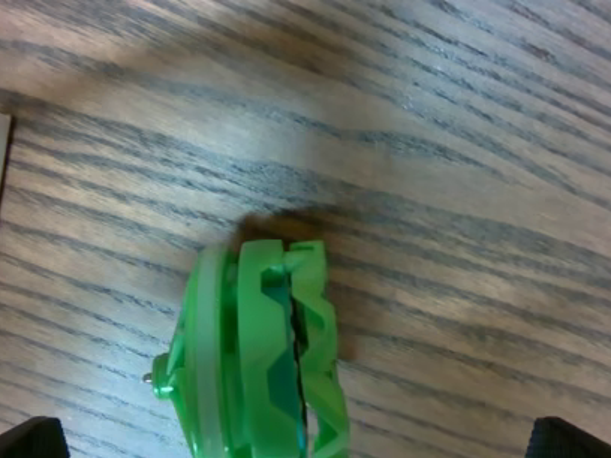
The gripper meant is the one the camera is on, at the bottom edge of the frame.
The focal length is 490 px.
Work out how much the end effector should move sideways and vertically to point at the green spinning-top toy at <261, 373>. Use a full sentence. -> Lining the jaws up with the green spinning-top toy at <261, 373> requires a translation of 0.004 m left and 0.026 m up.
